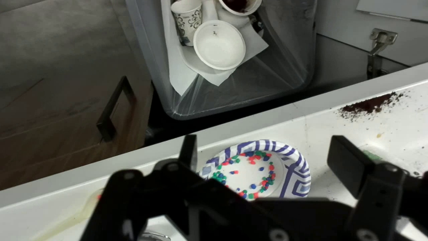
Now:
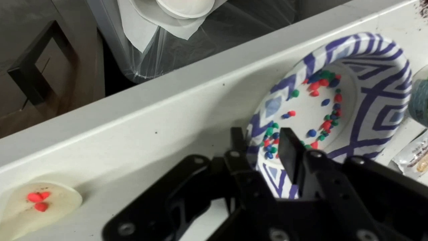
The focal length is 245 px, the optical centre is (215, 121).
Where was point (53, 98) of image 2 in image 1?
[116, 138]
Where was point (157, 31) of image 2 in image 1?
[196, 78]
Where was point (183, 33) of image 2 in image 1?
[216, 80]
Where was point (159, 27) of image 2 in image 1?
[198, 75]
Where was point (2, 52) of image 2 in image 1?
[90, 89]
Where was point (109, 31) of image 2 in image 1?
[158, 83]
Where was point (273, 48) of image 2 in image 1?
[235, 132]
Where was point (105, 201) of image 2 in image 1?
hidden
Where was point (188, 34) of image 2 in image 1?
[219, 81]
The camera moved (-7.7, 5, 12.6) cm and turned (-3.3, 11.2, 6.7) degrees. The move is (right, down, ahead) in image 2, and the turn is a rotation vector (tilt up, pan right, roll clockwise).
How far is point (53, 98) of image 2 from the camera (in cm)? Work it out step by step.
Match in image 1: (116, 138)
Lens distortion: small
With the camera's turn undone = (116, 138) rotated by (3.3, -11.2, -6.7) degrees = (58, 140)
Disparity in y = 140 - 98 = 42 px
Pixels from centre = 140 - 121 = 19 px
Depth = (focal length × move down - pixels from centre × move ahead) / disparity = (245 × 5 - 19 × 12.6) / 42 = (1225 - 239.4) / 42 = 985.6 / 42 = 23.5 cm
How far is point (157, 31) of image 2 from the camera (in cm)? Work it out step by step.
Match in image 1: (196, 78)
Lens distortion: small
With the camera's turn undone = (196, 78) rotated by (3.3, -11.2, -6.7) degrees = (140, 67)
Disparity in y = 67 - 31 = 36 px
Pixels from centre = 67 - 121 = -54 px
Depth = (focal length × move down - pixels from centre × move ahead) / disparity = (245 × 5 - (-54) × 12.6) / 36 = (1225 - (-680.4)) / 36 = 1905.4 / 36 = 52.9 cm
